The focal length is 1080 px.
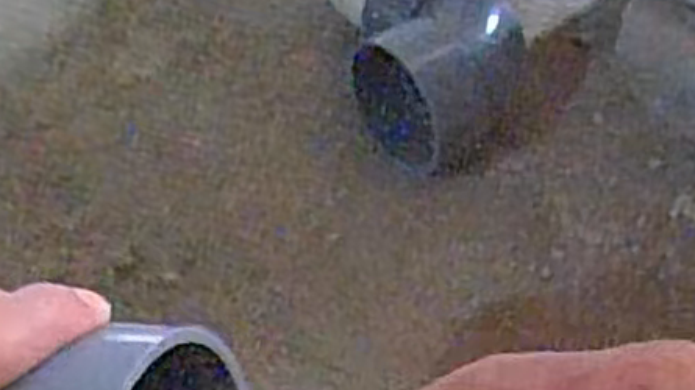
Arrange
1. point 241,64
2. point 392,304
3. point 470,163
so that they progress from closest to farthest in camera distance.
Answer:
point 392,304 → point 470,163 → point 241,64

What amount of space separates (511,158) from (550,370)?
0.52 m

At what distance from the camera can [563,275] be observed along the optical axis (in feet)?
2.27

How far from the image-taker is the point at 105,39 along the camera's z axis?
33.17 inches

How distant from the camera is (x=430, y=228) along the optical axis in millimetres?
711

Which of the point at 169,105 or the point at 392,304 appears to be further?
the point at 169,105

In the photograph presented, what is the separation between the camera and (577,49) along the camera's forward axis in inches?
33.71

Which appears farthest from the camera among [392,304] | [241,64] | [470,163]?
[241,64]

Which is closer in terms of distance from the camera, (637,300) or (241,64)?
(637,300)

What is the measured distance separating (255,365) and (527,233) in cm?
20.4

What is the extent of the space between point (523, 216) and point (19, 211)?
13.15 inches

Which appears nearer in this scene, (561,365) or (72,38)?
(561,365)

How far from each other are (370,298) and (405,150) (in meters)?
0.12

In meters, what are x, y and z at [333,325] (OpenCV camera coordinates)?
(-0.008, 0.079, 0.662)

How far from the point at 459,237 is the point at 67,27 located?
0.36 metres

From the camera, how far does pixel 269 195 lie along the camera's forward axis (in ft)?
2.42

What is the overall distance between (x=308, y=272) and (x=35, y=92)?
10.13 inches

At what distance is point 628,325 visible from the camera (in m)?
0.66

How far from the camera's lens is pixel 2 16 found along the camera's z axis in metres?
0.86

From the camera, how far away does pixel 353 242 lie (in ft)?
2.31

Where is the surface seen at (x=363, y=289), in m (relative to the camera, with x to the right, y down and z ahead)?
(0.010, 0.059, 0.679)

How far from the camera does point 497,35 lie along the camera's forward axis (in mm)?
753

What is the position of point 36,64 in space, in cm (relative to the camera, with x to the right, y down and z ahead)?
(-23.2, -9.8, 81.9)
